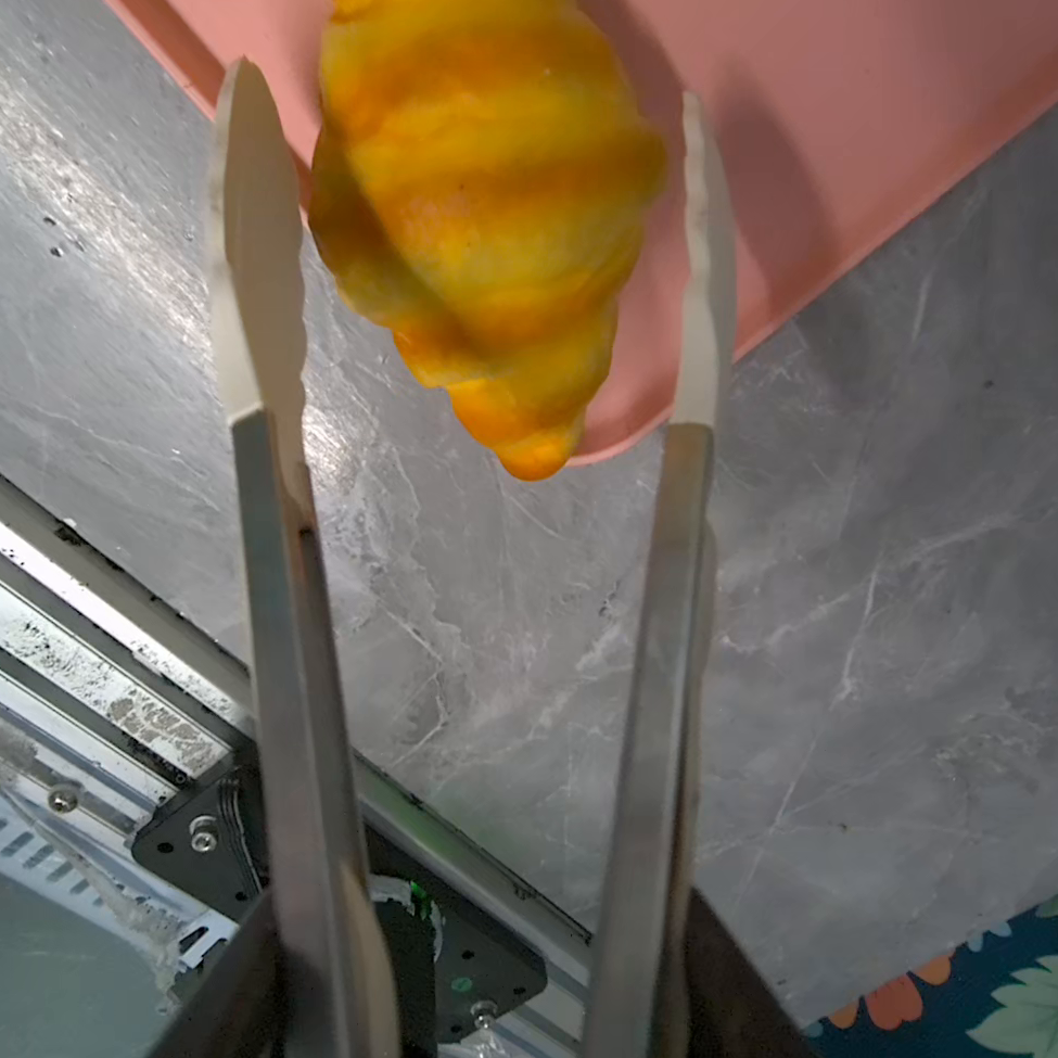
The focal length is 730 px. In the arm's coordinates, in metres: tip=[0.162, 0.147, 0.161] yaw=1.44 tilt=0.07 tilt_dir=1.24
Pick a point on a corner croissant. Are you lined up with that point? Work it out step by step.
Corner croissant: at (484, 205)
Where the gripper would land: (431, 434)
Error right in the image: about 0.011 m
Error up in the image: about 0.070 m
Image right, in the arm's axes = (cos(yaw), sin(yaw)) = (cos(1.44), sin(1.44)) = (0.130, 0.991)
Image up, in the arm's axes = (-sin(yaw), cos(yaw)) = (-0.991, 0.130)
Move = error right * image right + error up * image up = 0.011 * (0.130, 0.991) + 0.070 * (-0.991, 0.130) = (-0.068, 0.020) m
Goal = tip + move = (0.162, 0.147) + (-0.068, 0.020) = (0.094, 0.167) m
Distance to move = sqrt((-0.068)^2 + 0.020^2) = 0.071 m
Lined up (within 0.02 m)? 0.071 >= 0.02, so no
